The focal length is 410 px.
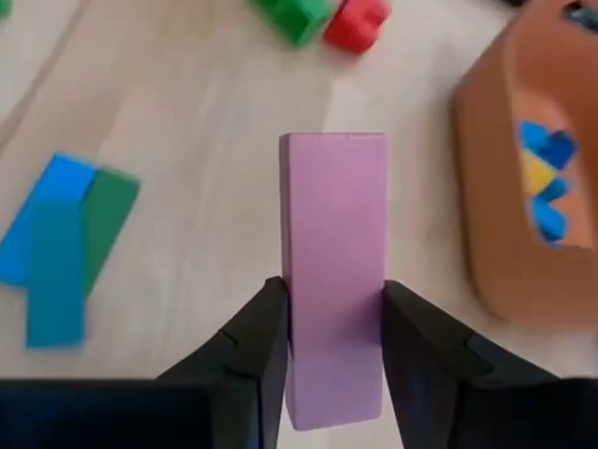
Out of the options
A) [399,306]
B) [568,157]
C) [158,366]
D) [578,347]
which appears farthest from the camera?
[568,157]

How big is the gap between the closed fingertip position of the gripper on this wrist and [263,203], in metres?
0.178

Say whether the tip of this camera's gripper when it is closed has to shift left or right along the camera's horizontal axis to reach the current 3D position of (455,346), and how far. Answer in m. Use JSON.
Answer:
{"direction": "right", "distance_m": 0.017}

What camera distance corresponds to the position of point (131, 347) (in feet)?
0.735

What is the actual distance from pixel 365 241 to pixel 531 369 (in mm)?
45

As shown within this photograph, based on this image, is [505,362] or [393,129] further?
[393,129]

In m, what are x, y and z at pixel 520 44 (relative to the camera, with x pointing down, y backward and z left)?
(-0.165, -0.369, -0.203)

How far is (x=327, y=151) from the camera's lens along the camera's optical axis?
0.094 meters

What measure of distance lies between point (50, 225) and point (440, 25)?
0.398 meters

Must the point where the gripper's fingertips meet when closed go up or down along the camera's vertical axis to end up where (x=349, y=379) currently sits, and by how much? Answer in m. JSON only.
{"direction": "down", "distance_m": 0.021}

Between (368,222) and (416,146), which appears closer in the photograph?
(368,222)

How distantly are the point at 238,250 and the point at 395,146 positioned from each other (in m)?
0.165

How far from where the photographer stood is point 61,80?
25.6cm

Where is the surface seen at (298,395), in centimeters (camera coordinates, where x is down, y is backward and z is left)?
(4.3, -10.2, 0.0)

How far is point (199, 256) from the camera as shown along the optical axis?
0.832 feet

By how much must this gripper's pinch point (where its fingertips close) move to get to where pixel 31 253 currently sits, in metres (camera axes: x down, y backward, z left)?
(-0.004, -0.090, 0.143)

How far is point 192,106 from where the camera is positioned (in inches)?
11.19

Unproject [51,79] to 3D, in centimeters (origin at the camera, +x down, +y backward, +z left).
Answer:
(-9.2, -25.4, 15.8)

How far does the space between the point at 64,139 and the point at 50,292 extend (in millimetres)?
102

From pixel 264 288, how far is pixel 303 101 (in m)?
0.250

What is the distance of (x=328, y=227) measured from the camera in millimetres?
96

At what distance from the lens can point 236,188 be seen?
277mm

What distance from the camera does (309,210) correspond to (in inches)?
3.72

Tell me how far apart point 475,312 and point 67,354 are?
0.282 meters

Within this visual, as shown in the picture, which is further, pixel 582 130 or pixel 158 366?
pixel 582 130

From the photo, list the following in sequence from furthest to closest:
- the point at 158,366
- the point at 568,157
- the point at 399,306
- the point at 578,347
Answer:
the point at 568,157
the point at 578,347
the point at 158,366
the point at 399,306

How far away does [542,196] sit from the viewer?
366 millimetres
